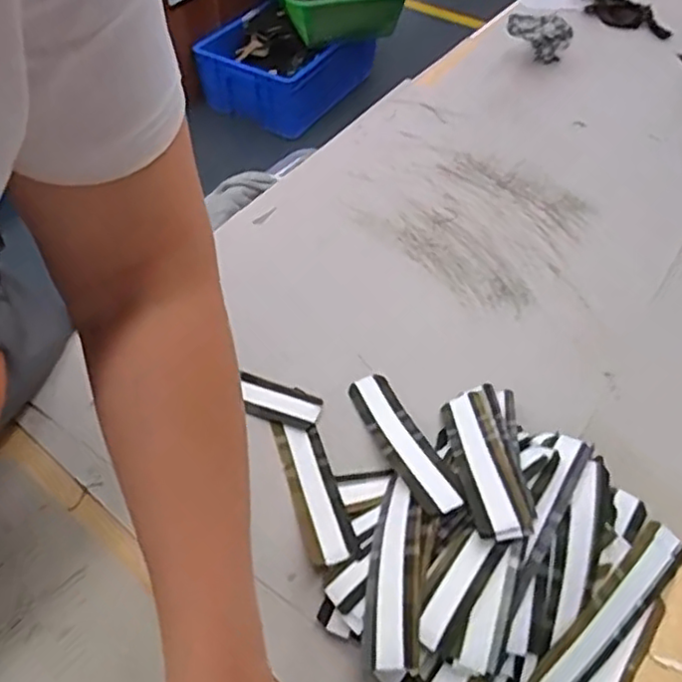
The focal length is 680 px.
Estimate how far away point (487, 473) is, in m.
0.45
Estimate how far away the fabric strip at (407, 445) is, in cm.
48.4
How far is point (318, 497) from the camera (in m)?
0.47
